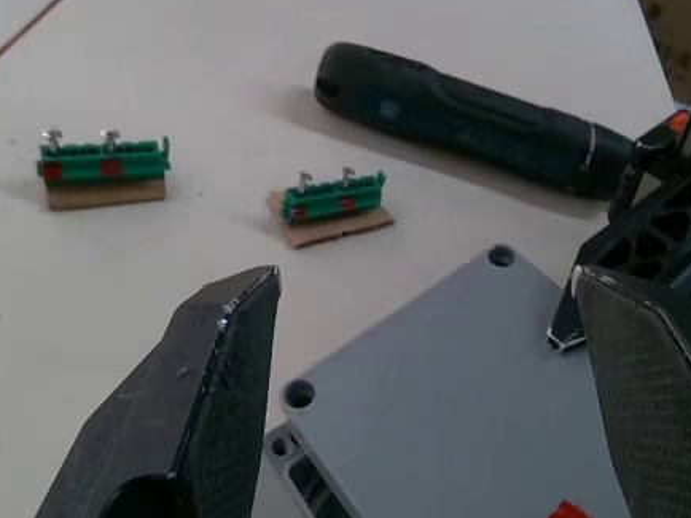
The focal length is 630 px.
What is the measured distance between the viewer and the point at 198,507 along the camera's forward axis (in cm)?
6.3

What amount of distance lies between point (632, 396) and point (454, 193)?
0.242m

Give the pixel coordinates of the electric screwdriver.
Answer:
(472, 120)

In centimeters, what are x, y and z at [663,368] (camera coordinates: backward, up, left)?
(-7.1, -1.3, -3.7)

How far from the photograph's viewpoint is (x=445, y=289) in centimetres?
17.9

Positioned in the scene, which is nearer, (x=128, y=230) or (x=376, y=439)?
(x=376, y=439)

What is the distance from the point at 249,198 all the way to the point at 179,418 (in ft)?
0.715

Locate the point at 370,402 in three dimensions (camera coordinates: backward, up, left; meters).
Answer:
(-0.154, -0.035, -0.006)

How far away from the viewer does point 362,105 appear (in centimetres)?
30.6

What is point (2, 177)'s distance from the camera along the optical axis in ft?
0.799

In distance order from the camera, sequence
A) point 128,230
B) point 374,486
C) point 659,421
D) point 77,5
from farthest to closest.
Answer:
point 77,5
point 128,230
point 374,486
point 659,421

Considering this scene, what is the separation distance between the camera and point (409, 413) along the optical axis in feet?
0.500

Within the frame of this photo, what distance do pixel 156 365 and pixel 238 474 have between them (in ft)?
0.055

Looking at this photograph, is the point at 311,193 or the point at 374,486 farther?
the point at 311,193

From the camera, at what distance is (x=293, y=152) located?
0.304 m

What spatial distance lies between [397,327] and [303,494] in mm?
49

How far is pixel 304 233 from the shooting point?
0.261 metres

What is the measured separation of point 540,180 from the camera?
32.9 cm
